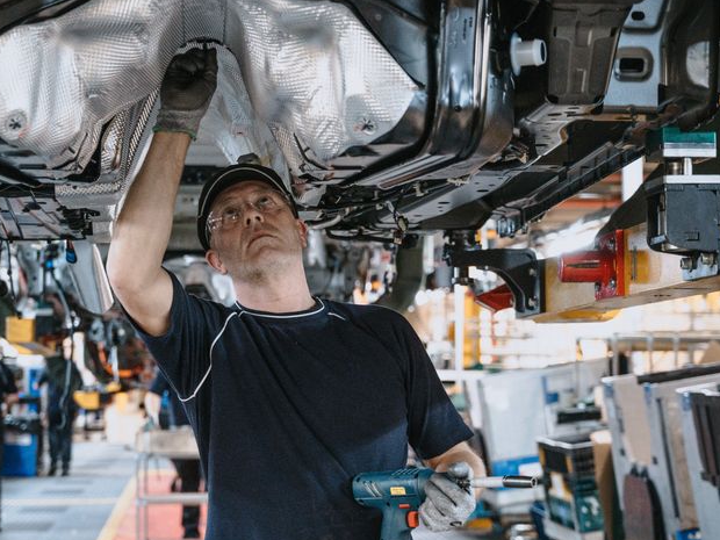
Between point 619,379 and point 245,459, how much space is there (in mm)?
4113

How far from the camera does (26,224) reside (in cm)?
313

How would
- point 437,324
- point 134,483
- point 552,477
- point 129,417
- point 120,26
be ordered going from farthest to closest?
point 129,417
point 437,324
point 134,483
point 552,477
point 120,26

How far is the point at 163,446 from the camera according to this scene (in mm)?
7404

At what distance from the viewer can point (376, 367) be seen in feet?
7.17

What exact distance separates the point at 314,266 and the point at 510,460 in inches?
133

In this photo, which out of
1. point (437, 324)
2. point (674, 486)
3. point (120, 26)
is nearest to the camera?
point (120, 26)

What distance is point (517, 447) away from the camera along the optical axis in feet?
27.9

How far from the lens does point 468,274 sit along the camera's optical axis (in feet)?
12.4

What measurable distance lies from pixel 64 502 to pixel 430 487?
377 inches

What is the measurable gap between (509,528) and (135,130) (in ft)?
23.6

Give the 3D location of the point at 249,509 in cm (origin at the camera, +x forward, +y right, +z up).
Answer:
(202, -23, -51)

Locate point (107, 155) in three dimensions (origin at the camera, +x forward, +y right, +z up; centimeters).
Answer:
(214, -56, 26)

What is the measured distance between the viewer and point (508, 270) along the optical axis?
3.26 m

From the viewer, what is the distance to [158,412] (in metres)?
9.43

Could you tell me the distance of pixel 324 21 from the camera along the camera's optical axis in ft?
6.25

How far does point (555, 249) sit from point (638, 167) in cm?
493

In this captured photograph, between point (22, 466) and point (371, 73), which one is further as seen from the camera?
point (22, 466)

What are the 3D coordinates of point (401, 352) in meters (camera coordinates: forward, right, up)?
(2.25, 0.09, -0.19)

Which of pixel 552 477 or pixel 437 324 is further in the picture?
pixel 437 324

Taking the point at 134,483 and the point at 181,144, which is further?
the point at 134,483

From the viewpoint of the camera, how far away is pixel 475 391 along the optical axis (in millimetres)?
8785

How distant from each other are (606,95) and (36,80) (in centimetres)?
117
